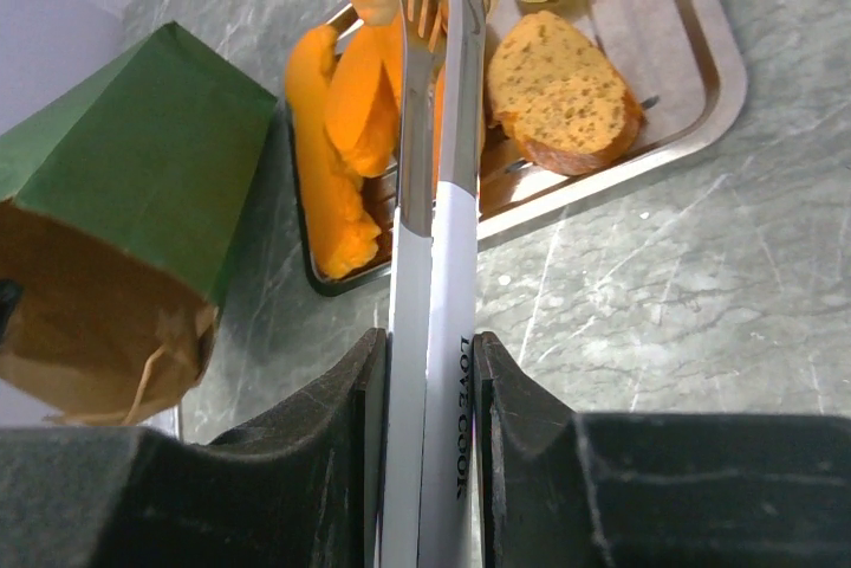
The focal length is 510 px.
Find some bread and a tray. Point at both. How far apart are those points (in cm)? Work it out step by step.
Bread: at (565, 109), depth ≈ 30.6 cm
Tray: at (663, 38), depth ≈ 29.9 cm
Offset across the image ≈ 6.9 cm
Depth offset = 30.6 - 29.9 = 0.7 cm
Total distance = √(offset across the image² + depth offset²) = √(6.9² + 0.7²) = 6.9 cm
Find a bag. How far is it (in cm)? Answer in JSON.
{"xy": [96, 200], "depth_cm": 32.8}
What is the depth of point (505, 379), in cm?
10.5
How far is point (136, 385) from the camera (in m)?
0.402
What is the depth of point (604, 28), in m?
0.321
